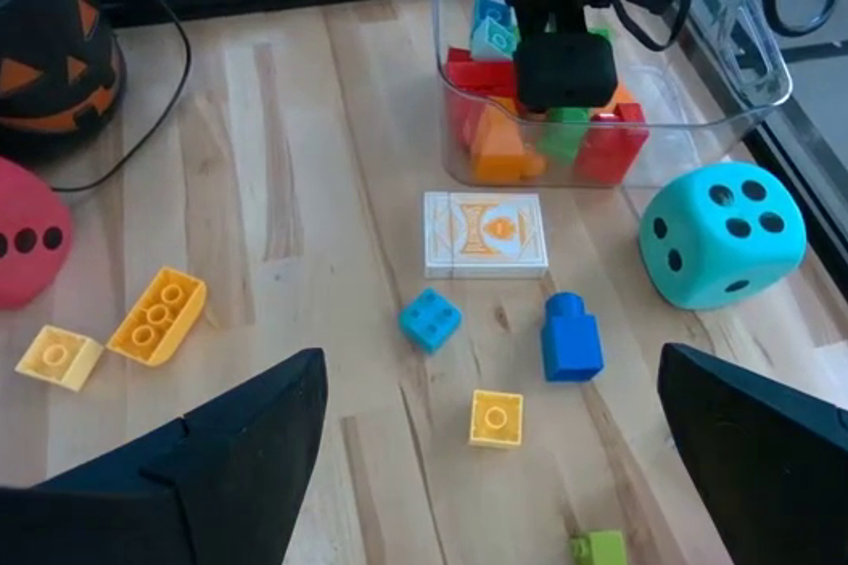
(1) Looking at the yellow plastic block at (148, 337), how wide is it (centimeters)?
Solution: 3.9 centimeters
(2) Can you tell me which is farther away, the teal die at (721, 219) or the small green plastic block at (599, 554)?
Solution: The teal die
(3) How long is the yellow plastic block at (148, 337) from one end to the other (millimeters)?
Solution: 64 millimeters
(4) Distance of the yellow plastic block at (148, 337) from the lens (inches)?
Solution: 13.7 inches
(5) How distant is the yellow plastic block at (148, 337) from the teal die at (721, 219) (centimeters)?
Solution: 38.7 centimeters
